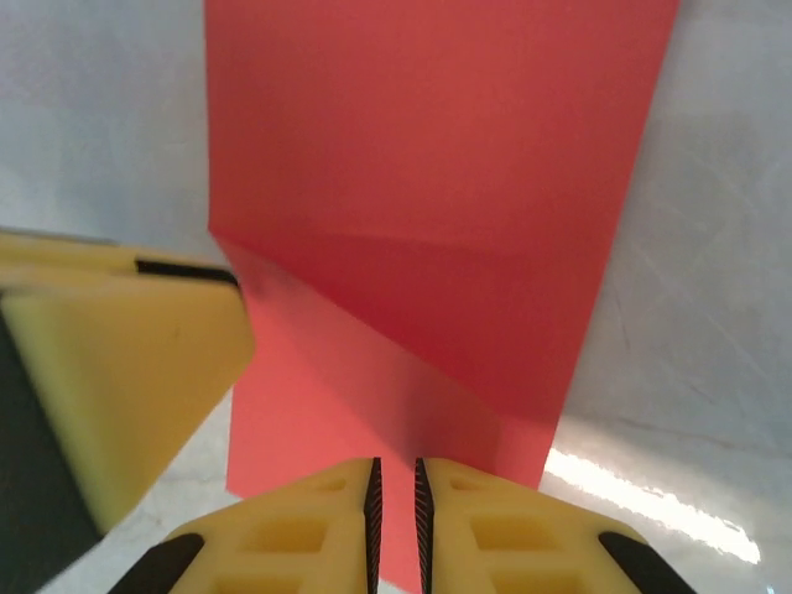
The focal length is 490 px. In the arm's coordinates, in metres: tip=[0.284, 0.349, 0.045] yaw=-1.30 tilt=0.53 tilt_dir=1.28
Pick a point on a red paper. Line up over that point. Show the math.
Red paper: at (427, 157)
Where the gripper would land: (455, 417)
Gap right in the image: about -0.006 m
Gap up in the image: about 0.063 m
Image right, in the arm's axes = (cos(yaw), sin(yaw)) = (cos(-1.30), sin(-1.30)) = (0.267, -0.964)
Image up, in the arm's axes = (-sin(yaw), cos(yaw)) = (0.964, 0.267)
Move = gap right * image right + gap up * image up = -0.006 * (0.267, -0.964) + 0.063 * (0.964, 0.267) = (0.059, 0.023) m
Target = tip + move = (0.284, 0.349) + (0.059, 0.023) = (0.343, 0.372) m
Distance to move = sqrt(0.059^2 + 0.023^2) = 0.063 m
Lined up before the move (within 0.02 m)? 0.063 >= 0.02, so no
